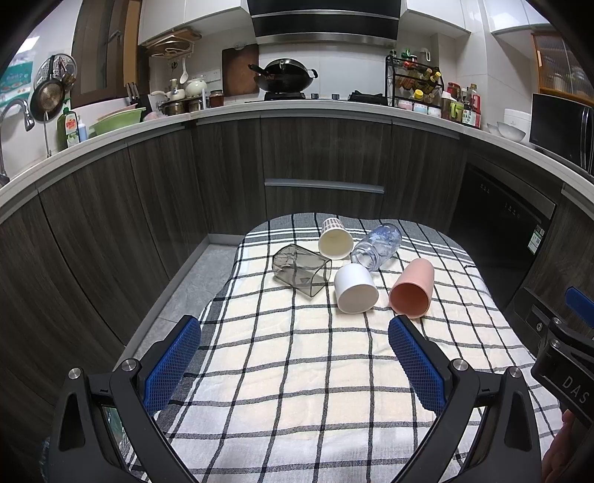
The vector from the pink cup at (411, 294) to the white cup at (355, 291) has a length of 116 mm.
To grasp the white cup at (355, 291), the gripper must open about 62 mm.
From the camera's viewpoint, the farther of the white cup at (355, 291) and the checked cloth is the white cup.
